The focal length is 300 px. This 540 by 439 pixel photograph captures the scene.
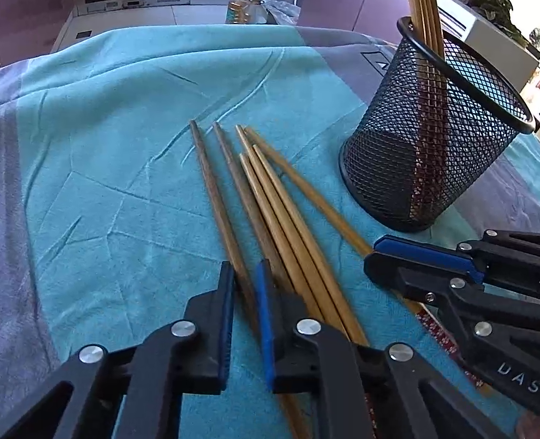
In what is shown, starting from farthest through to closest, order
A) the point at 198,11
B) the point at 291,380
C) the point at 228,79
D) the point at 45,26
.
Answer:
the point at 198,11, the point at 45,26, the point at 228,79, the point at 291,380

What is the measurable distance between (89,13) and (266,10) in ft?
4.504

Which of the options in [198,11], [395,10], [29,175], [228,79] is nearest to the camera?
[29,175]

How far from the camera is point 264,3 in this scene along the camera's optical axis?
137.9 cm

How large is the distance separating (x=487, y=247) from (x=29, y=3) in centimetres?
162.0

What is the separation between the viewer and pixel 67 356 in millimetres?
94

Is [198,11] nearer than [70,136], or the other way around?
[70,136]

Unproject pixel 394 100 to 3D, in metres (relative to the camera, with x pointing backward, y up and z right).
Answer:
(-0.132, 0.058, 0.063)

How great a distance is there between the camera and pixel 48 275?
10.8cm

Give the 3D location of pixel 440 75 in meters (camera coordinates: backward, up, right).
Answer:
(-0.101, 0.058, 0.073)

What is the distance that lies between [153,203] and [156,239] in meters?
0.020

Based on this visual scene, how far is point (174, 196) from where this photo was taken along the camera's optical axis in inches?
5.77

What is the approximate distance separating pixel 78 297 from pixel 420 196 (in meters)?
0.177

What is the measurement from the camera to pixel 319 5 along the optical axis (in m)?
1.051

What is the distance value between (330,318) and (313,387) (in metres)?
0.060

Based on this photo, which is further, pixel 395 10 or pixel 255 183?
pixel 395 10

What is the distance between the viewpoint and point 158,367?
64mm

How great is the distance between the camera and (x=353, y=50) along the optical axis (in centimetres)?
27.7

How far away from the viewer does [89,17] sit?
4.942 feet

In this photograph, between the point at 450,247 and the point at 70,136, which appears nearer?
the point at 70,136

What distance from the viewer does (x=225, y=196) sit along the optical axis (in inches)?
6.08

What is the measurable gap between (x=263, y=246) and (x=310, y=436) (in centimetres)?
9.2

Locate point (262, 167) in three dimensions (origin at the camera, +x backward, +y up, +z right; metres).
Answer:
(-0.167, 0.029, -0.004)
